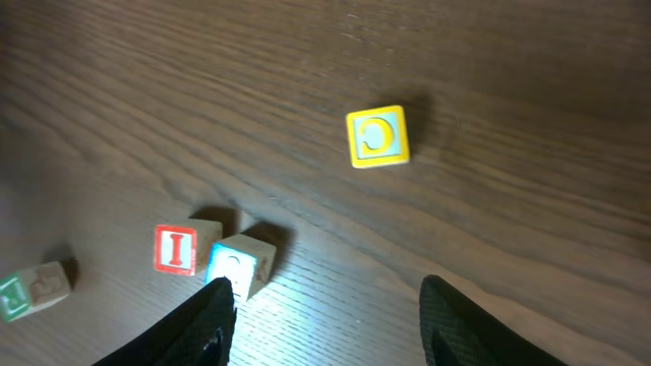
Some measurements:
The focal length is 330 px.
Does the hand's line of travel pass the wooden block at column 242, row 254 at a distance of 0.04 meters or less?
No
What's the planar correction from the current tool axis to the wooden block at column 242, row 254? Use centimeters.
4.7 centimeters left, 4.8 centimeters down
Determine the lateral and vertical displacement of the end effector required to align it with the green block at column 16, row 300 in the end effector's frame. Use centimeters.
22.4 centimeters left, 10.8 centimeters down
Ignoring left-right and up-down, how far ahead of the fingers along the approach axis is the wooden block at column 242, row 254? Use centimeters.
Around 8.5 centimeters
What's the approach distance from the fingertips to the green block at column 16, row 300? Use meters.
Around 0.108 meters
